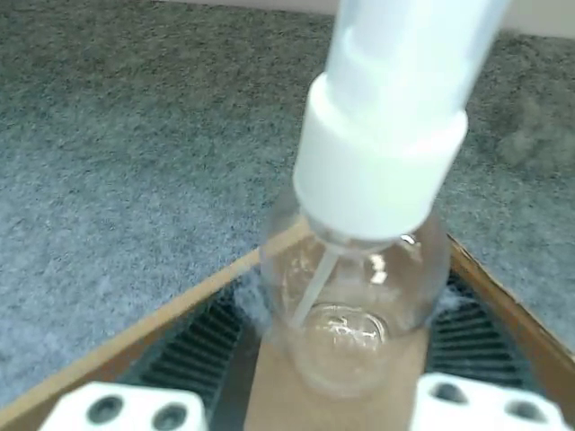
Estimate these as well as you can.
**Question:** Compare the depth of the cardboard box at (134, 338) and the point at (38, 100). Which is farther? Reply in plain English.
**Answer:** The point at (38, 100), by depth.

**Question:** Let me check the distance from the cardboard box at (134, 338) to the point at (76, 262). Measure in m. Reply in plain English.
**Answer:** Approximately 0.083 metres.

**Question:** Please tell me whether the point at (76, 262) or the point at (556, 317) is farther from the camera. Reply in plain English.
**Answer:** The point at (76, 262) is further away.

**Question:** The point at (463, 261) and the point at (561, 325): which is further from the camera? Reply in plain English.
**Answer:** The point at (561, 325).

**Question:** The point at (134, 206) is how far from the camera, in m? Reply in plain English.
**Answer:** Somewhere near 0.204 metres.

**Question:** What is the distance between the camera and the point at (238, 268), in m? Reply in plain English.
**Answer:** Around 0.134 metres.

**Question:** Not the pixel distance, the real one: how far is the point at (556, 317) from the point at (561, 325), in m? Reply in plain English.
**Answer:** 0.003 metres

